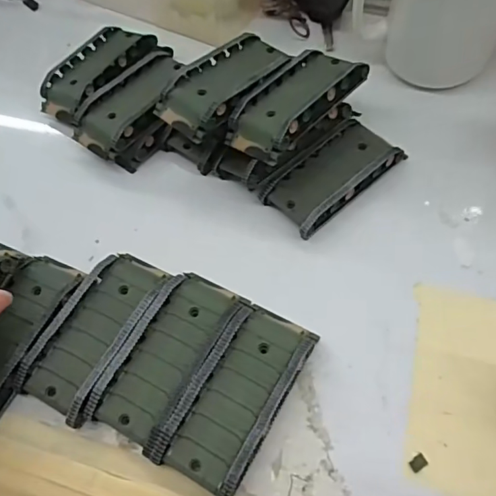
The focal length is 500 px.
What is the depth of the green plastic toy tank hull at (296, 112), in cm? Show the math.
Endpoints: (239, 151), (337, 58)
Physical span ≈ 8.6 cm
Apparent span = sqrt((337 - 239)^2 + (151 - 58)^2) = 135 px
Distance from the camera = focal length * physical span / apparent span = 500 * 8.6 / 135 = 31.9 cm
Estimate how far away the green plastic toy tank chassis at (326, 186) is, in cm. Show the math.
Endpoints: (285, 214), (380, 137)
Physical span ≈ 8.1 cm
Apparent span = sqrt((380 - 285)^2 + (214 - 137)^2) = 122 px
Distance from the camera = focal length * physical span / apparent span = 500 * 8.1 / 122 = 33.2 cm
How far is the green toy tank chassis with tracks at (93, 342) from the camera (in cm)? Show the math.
Endpoints: (143, 261), (40, 400)
Physical span ≈ 9.7 cm
Apparent span = sqrt((143 - 40)^2 + (400 - 261)^2) = 173 px
Distance from the camera = focal length * physical span / apparent span = 500 * 9.7 / 173 = 28.0 cm
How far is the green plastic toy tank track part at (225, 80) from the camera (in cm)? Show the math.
Endpoints: (168, 124), (258, 36)
Physical span ≈ 8.3 cm
Apparent span = sqrt((258 - 168)^2 + (124 - 36)^2) = 126 px
Distance from the camera = focal length * physical span / apparent span = 500 * 8.3 / 126 = 32.9 cm
